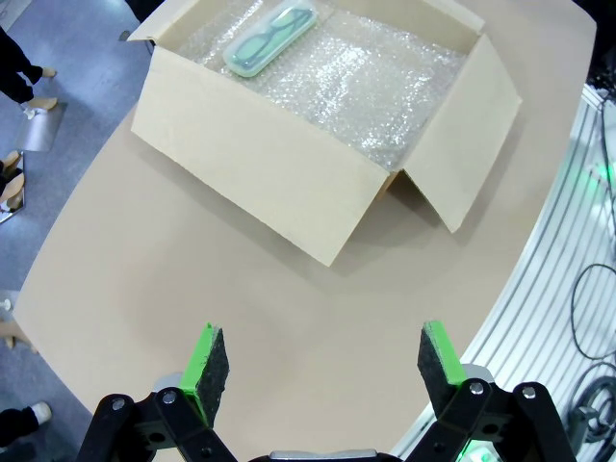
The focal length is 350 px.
Question: How far does the surface at (198,89) sit from the surface at (308,350) in millimeters? No need to be exact.
Answer: 346

Question: How far does the surface at (438,166) sit from the surface at (429,107) in millimeters? No need to be exact.
Answer: 133

Question: How far does the surface at (309,260) sit from the surface at (289,283) in millimeters? No need to be exact.
Answer: 38

Question: Tell me the distance from the viewpoint to the surface at (308,350). Give it in millimeters. No need to be exact.
Answer: 416

Question: The surface at (76,265) is how far from the camera in millimeters? No need to be exact.
Answer: 444

